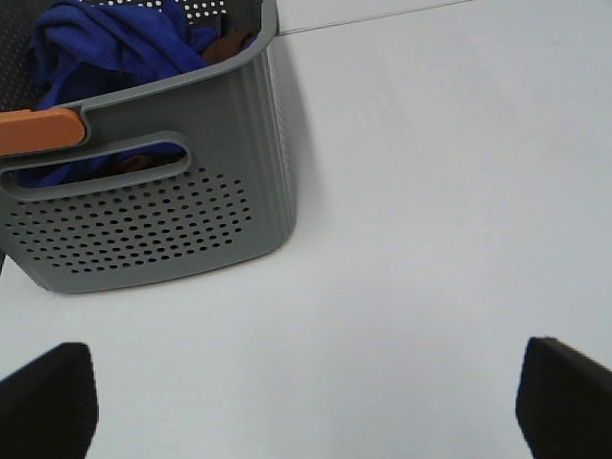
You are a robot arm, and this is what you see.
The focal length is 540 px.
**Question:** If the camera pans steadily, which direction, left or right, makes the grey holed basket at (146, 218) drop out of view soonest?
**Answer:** Right.

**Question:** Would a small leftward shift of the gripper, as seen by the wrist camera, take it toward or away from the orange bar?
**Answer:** Toward.

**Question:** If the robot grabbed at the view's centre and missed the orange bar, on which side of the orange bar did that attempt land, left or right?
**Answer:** Right.

